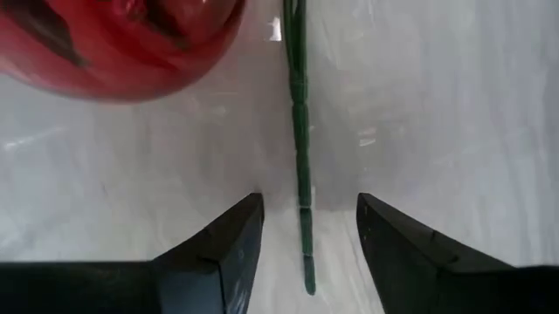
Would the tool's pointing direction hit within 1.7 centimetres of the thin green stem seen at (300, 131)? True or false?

false

